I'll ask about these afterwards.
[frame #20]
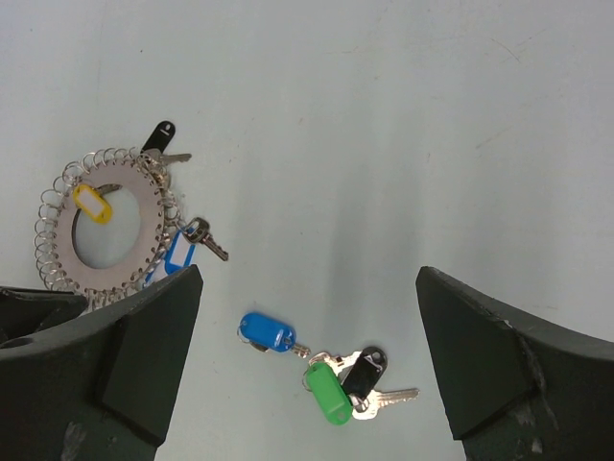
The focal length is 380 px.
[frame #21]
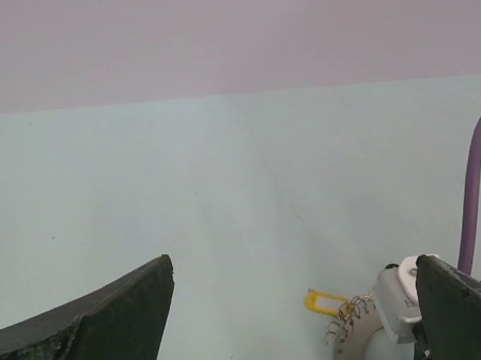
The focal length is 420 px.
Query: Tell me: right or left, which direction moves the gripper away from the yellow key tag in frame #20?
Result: right
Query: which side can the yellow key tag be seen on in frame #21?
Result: right
